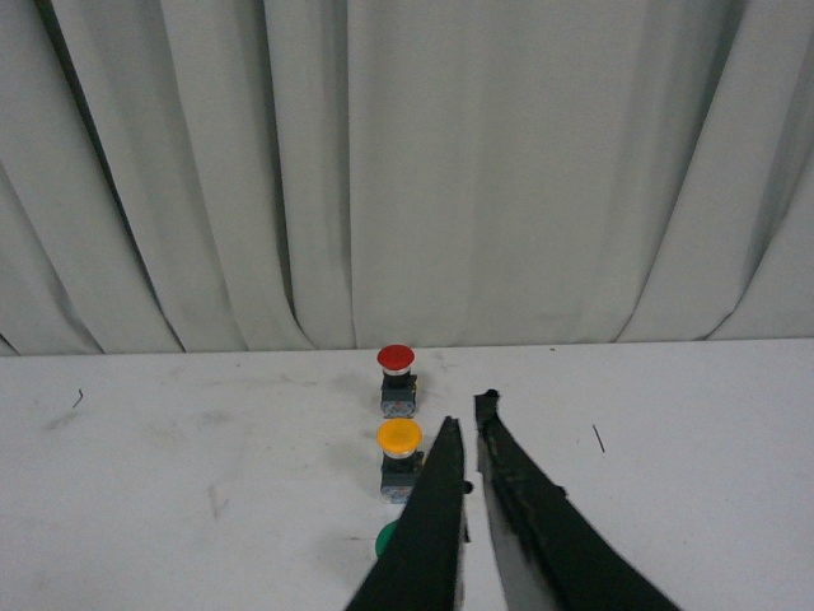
The yellow cap or the red-capped button, farther from camera?
(A) the red-capped button
(B) the yellow cap
(A)
Can you measure the yellow cap at (x=400, y=433) to the red-capped button at (x=397, y=357)?
(A) 20.8 centimetres
(B) 11.0 centimetres
(B)
To pick up the yellow cap, how wide is it across?
(A) 1.3 centimetres
(B) 2.6 centimetres
(C) 3.7 centimetres
(D) 1.8 centimetres
(C)
